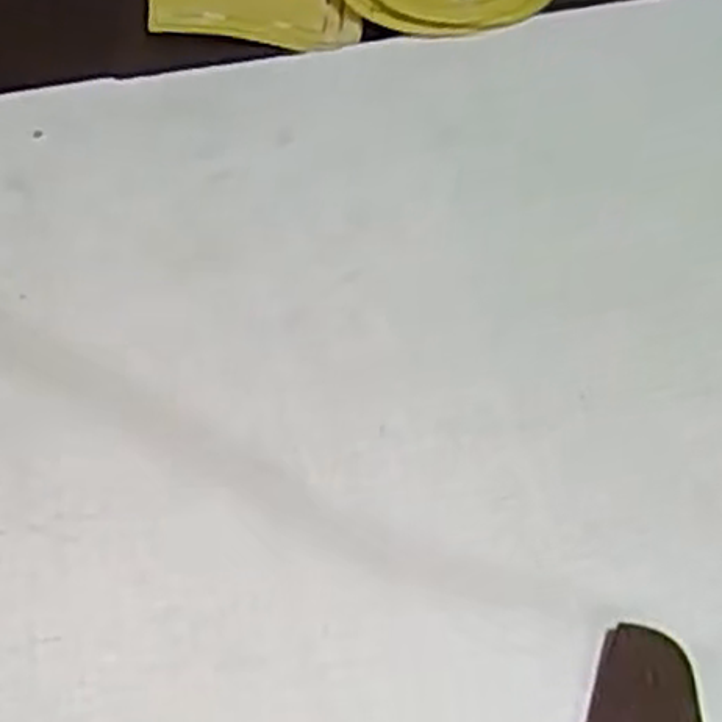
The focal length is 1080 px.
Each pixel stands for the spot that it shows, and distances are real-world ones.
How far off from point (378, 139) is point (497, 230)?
5.5 cm

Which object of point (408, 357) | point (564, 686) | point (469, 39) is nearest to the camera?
point (564, 686)

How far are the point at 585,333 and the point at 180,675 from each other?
0.158 m

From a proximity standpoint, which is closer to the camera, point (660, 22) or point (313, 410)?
point (313, 410)

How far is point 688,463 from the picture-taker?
0.974 ft

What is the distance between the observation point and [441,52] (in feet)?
1.371

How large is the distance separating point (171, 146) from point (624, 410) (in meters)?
0.176

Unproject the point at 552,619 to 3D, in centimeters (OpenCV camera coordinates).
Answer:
(4.6, 6.2, 26.2)

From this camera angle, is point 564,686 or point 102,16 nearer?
point 564,686

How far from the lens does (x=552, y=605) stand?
0.265 metres

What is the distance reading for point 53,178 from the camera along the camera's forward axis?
36.3 cm

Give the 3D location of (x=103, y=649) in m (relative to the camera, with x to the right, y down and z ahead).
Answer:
(-0.062, 0.069, 0.254)

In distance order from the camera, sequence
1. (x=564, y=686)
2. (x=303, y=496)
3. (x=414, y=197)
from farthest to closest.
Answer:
(x=414, y=197), (x=303, y=496), (x=564, y=686)

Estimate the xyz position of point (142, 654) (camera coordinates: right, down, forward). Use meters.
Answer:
(-0.052, 0.070, 0.254)

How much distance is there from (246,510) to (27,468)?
0.203 ft

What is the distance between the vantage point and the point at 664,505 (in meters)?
0.288

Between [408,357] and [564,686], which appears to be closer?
[564,686]

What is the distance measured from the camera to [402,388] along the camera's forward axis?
307 millimetres

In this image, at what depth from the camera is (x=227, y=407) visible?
30.3 cm

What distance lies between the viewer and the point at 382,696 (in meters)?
0.247

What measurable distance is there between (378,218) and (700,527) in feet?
0.455

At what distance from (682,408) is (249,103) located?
0.187 metres

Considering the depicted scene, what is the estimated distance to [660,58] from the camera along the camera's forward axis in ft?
1.392
